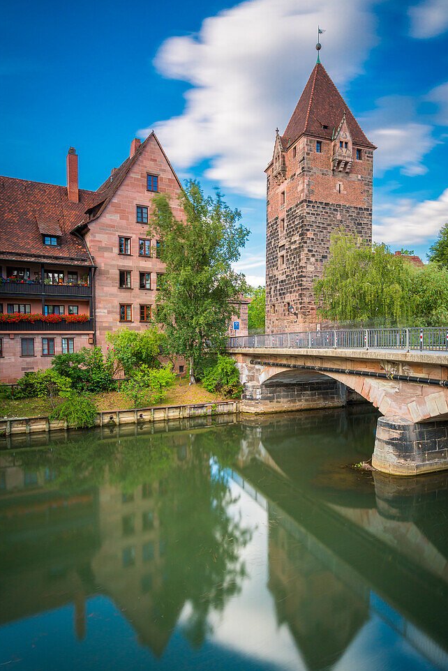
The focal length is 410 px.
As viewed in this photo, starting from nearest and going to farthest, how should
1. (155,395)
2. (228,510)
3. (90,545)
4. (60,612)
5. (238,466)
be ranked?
1. (60,612)
2. (90,545)
3. (228,510)
4. (238,466)
5. (155,395)

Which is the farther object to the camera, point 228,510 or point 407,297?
point 407,297

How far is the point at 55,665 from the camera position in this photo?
18.4ft

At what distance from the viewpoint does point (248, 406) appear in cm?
2334

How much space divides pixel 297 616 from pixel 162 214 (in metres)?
21.3

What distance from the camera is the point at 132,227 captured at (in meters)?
26.3

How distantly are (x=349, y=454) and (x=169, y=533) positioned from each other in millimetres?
8487

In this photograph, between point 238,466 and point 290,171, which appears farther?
point 290,171

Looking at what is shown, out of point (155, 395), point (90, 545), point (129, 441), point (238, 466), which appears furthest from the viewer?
point (155, 395)

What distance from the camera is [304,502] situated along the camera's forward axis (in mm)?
11312

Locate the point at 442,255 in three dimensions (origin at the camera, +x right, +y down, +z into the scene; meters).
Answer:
(17.65, -6.45, 33.55)

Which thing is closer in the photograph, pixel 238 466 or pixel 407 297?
pixel 238 466

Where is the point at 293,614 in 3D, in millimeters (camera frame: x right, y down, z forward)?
(1145, 4591, 6642)

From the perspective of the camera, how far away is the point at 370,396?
13.4 m

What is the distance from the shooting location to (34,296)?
23.0 meters

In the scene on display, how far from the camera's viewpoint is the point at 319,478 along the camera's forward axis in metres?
13.1

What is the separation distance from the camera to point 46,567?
8.20 metres

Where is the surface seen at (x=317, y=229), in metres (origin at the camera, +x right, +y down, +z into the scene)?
(5.99, -6.72, 26.54)

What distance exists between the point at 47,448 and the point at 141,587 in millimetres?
10930

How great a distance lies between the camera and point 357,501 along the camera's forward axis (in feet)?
36.7

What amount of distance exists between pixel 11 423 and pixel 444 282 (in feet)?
74.3

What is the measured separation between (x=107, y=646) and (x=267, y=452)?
11.1 m

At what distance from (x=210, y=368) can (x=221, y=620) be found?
59.7 feet
